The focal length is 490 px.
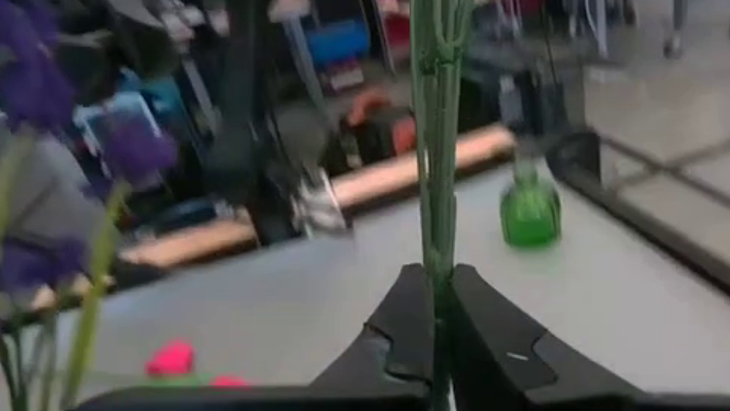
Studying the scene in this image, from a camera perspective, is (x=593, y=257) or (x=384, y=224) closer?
(x=593, y=257)

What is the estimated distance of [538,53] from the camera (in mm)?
2237

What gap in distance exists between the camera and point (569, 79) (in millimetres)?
2155

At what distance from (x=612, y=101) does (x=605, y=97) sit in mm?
110

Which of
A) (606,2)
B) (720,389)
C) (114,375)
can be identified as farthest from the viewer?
(606,2)

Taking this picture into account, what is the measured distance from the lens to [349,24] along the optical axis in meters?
3.897

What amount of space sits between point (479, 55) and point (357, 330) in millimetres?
2305

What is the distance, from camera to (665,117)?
8.247 feet

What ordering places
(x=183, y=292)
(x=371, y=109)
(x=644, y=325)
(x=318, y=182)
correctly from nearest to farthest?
(x=644, y=325) < (x=183, y=292) < (x=318, y=182) < (x=371, y=109)

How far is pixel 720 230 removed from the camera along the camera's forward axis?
166.4 centimetres

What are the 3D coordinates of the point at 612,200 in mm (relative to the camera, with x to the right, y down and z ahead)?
(281, -6, 532)

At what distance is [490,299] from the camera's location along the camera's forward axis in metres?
0.084

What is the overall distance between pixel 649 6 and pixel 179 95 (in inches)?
144.92

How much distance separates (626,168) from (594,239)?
1955 millimetres

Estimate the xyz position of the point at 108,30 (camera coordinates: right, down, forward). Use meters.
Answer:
(-0.155, -0.106, 0.304)

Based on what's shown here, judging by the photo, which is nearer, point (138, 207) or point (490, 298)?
point (490, 298)

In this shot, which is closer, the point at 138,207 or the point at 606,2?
the point at 138,207

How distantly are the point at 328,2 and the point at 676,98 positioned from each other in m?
2.546

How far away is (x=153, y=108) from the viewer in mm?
2413

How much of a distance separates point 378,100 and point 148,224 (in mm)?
1512

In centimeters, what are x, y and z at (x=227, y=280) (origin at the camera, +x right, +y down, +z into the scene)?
(-16.4, 9.0, 59.9)

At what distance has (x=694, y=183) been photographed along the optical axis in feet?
6.370

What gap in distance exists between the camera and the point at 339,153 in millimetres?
1942
